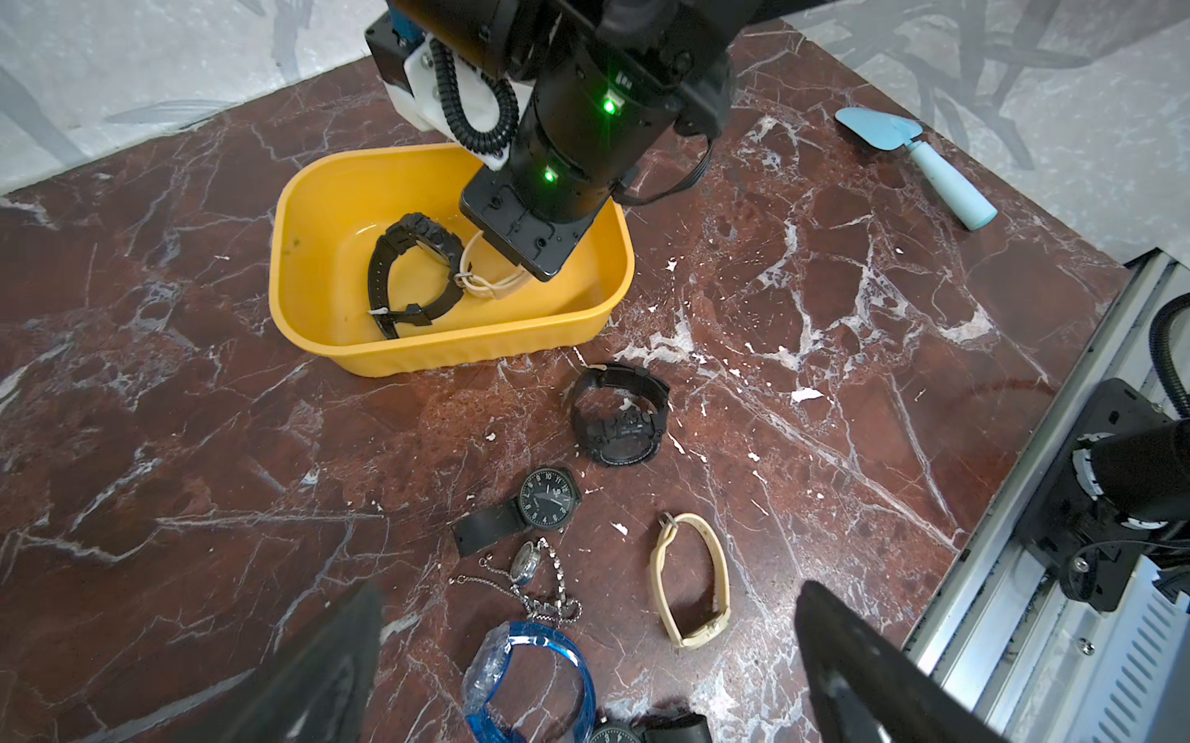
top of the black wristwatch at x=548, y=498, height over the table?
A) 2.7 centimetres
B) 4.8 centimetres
A)

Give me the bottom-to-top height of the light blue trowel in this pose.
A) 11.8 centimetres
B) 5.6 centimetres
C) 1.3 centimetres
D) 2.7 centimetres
D)

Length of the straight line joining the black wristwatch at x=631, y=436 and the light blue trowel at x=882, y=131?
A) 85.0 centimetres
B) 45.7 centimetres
B)

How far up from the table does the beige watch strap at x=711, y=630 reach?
3.2 centimetres

